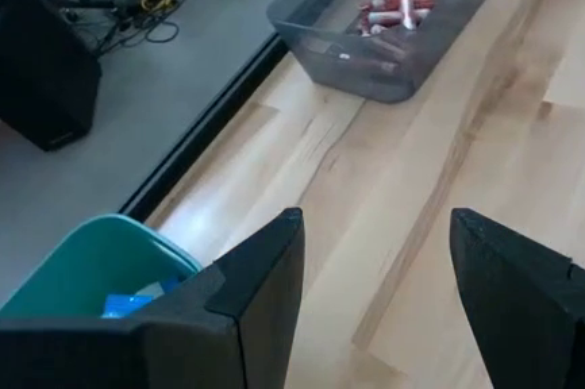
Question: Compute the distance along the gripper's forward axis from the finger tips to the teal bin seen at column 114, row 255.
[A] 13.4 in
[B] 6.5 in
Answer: [B] 6.5 in

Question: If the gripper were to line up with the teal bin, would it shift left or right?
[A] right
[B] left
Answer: [B] left

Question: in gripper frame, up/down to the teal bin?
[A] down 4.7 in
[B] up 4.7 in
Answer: [A] down 4.7 in

